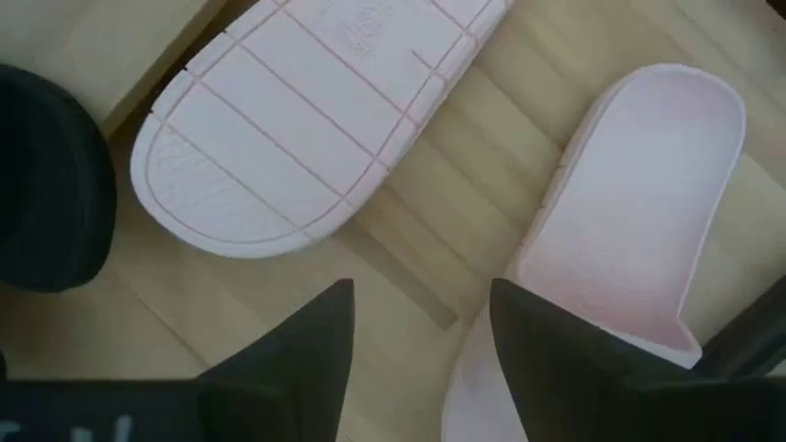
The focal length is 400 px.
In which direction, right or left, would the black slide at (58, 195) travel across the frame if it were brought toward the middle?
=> Right.
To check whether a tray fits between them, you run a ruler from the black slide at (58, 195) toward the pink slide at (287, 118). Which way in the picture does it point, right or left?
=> Right.
